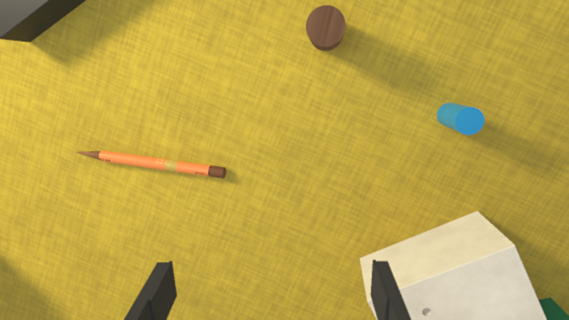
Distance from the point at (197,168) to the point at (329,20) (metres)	0.171 metres
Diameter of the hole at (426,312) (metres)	0.007 metres
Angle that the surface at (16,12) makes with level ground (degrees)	0°
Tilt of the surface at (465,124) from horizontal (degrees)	0°
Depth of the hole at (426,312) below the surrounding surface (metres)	0.003 metres
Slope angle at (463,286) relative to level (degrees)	0°
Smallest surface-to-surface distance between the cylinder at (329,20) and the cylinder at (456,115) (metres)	0.099 metres
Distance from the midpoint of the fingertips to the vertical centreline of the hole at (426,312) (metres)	0.135 metres
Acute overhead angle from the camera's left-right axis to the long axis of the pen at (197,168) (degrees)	6°
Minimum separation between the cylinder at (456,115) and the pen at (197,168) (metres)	0.189 metres
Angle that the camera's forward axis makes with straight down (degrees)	14°
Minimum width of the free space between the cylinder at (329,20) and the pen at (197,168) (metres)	0.132 metres
